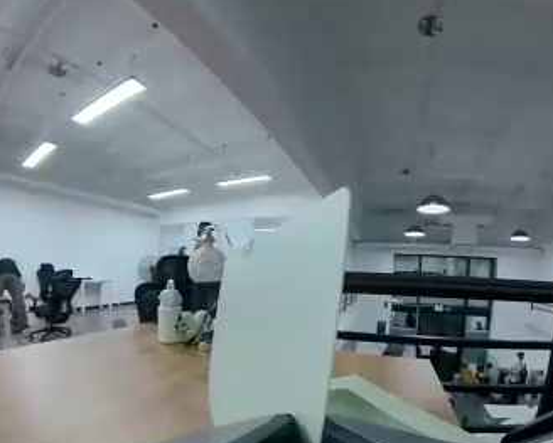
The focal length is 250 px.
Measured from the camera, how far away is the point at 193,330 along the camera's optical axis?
0.808 metres

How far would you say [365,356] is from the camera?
67.8 centimetres

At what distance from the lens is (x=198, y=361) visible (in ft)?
2.090

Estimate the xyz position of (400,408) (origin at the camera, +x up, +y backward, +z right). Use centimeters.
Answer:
(-26.7, -27.5, 18.1)

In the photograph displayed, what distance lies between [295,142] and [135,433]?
2381 mm

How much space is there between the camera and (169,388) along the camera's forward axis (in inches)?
18.10

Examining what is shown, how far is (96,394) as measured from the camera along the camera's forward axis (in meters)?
0.394

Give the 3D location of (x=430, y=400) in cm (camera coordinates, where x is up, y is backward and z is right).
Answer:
(-35.3, -37.3, 31.8)

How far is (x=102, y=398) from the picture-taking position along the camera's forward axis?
0.384 metres

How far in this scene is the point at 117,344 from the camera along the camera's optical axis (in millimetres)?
748

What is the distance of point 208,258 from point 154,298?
579 mm

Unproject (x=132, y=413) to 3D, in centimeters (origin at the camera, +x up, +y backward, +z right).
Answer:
(-32.7, -34.5, -27.6)

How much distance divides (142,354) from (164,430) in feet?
1.448

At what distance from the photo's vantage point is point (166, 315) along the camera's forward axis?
2.639 feet

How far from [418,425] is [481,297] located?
27.65 inches

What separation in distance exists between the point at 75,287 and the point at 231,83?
136.30 inches

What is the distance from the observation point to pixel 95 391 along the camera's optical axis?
40.7cm
